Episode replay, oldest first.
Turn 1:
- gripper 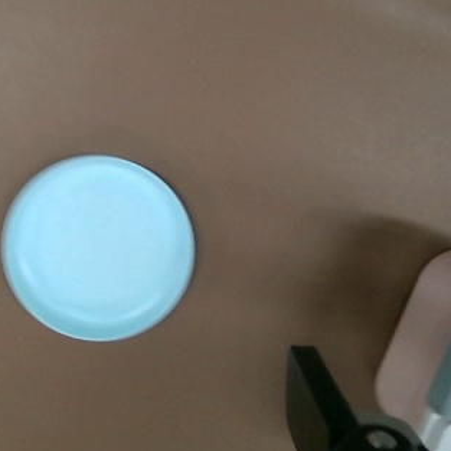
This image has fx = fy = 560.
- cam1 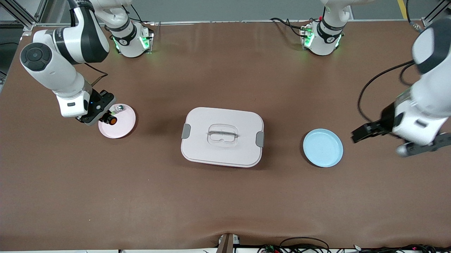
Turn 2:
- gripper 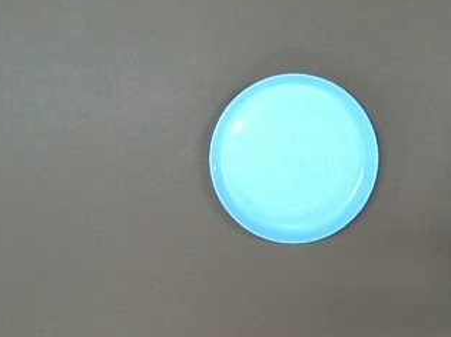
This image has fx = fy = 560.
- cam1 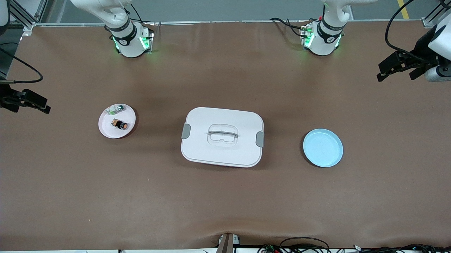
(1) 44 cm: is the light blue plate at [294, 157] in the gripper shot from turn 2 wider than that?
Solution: No.
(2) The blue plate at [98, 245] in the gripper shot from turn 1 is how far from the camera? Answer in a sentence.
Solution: The depth of the blue plate at [98, 245] in the gripper shot from turn 1 is 55.9 cm.
